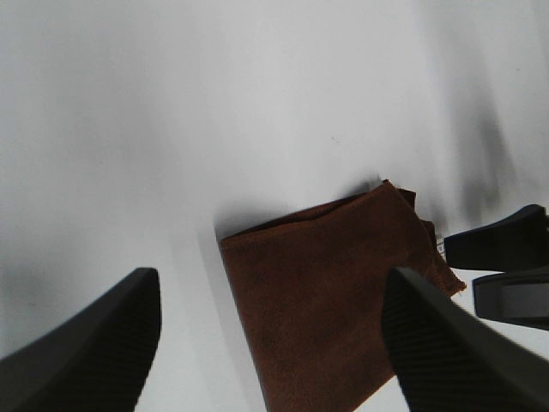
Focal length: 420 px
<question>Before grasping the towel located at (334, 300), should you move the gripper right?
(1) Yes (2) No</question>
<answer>(1) Yes</answer>
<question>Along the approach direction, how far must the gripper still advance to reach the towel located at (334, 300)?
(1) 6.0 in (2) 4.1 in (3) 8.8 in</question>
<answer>(1) 6.0 in</answer>
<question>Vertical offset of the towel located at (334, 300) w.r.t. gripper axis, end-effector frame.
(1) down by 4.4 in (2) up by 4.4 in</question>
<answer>(1) down by 4.4 in</answer>
